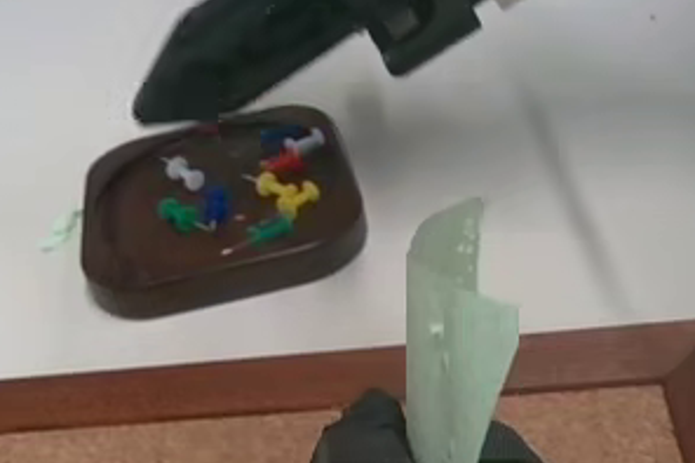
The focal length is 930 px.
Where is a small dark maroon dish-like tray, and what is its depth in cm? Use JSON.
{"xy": [146, 269], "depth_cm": 28.4}
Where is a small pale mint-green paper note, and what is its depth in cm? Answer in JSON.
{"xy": [463, 332], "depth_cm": 9.0}
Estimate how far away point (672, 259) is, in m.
0.258
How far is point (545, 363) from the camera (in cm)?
22.0
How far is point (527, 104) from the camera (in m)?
0.333
